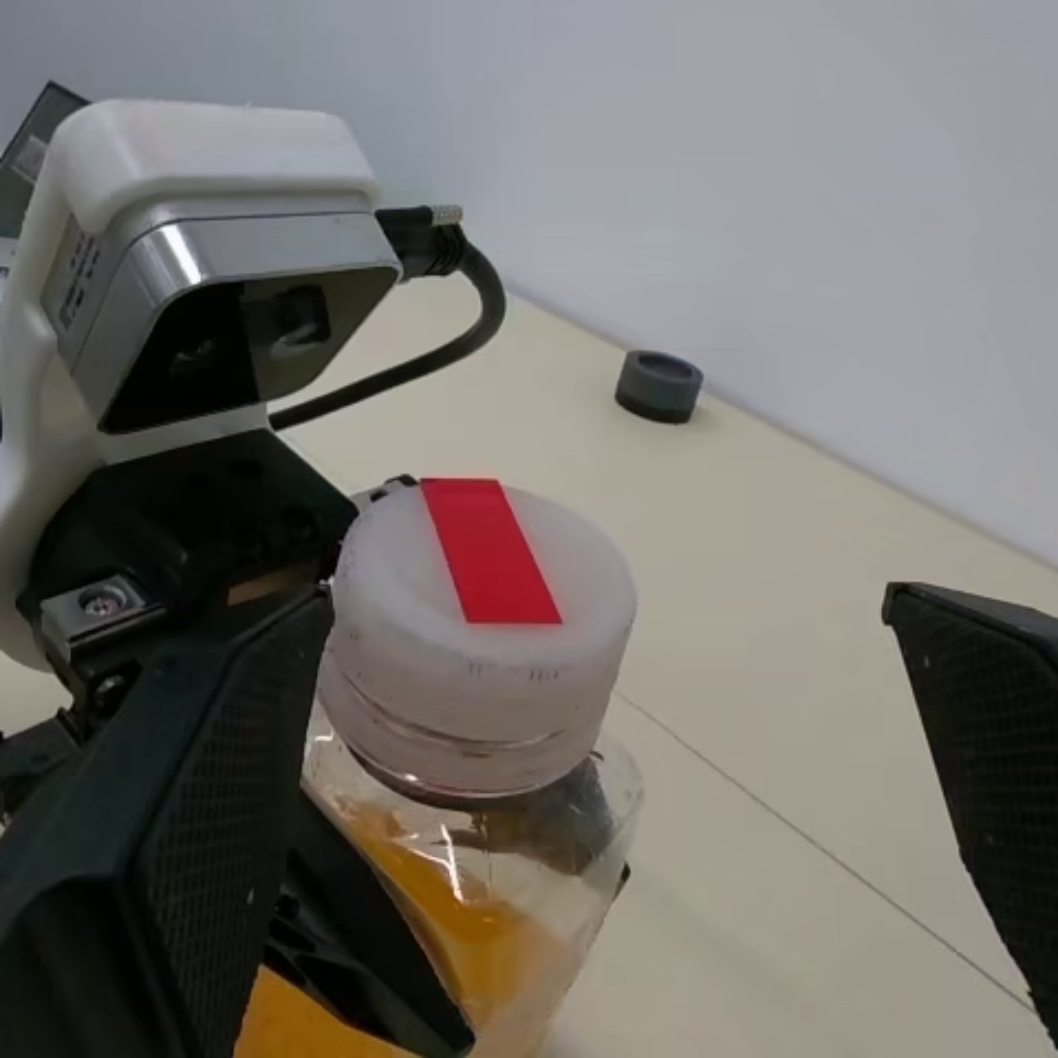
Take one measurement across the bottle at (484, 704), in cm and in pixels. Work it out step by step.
Physical span ~ 7.3 cm
Edges: (441, 977), (519, 491)
Span in pixels = sqrt((519 - 441)**2 + (977 - 491)**2) = 492 px
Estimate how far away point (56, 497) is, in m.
0.150
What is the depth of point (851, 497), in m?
0.622
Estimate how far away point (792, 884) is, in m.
0.327
